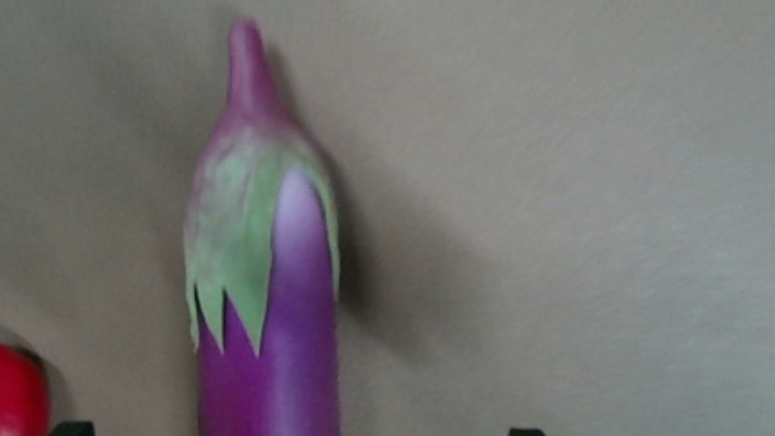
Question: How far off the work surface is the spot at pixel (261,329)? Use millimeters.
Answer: 37 millimetres

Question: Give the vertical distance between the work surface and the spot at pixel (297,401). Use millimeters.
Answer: 35 millimetres

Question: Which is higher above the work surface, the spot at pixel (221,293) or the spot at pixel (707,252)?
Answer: the spot at pixel (221,293)

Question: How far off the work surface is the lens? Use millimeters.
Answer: 185 millimetres

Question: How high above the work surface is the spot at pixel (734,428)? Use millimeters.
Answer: 0 millimetres

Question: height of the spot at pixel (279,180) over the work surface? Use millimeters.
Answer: 31 millimetres

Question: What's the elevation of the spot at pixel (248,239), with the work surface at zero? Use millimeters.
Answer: 35 millimetres

